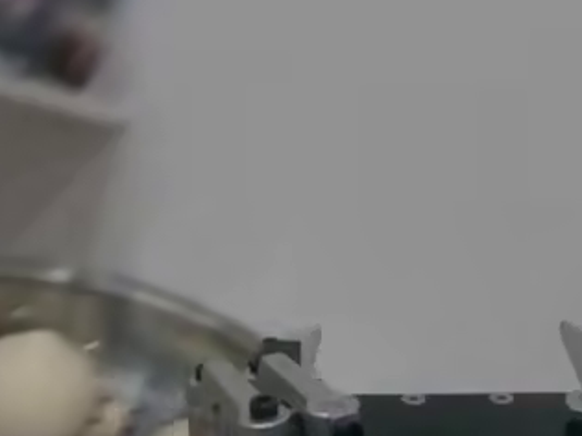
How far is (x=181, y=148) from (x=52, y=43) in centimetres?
28.7

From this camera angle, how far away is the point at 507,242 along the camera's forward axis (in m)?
0.578

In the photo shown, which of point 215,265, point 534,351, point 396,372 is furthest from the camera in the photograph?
point 215,265

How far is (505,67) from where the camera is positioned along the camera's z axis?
60.5 cm

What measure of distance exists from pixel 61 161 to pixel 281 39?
0.536 m

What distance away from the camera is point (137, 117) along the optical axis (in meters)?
1.048

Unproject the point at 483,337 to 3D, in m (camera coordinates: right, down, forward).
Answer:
(0.189, 0.119, 0.582)

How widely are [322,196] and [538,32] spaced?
31.7cm

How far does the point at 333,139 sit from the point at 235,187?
0.572 ft

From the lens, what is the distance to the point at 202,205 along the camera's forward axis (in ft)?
2.971

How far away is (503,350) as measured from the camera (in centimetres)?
56.5

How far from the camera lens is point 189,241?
91.2 centimetres

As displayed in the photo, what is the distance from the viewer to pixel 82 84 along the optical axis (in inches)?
40.81

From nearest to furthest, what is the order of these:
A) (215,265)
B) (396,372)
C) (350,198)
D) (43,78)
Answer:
(396,372)
(350,198)
(215,265)
(43,78)

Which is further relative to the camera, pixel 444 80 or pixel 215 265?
pixel 215 265

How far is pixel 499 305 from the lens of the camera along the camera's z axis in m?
0.573

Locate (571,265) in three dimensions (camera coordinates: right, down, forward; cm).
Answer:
(25.8, 4.5, 52.8)

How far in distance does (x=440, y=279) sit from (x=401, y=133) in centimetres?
17.5

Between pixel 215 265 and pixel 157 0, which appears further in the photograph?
pixel 157 0

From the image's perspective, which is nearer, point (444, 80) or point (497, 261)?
point (497, 261)

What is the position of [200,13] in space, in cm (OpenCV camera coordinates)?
(-13.6, -31.6, 97.8)

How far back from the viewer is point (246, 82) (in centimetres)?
88.0

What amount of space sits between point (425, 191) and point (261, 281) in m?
0.260
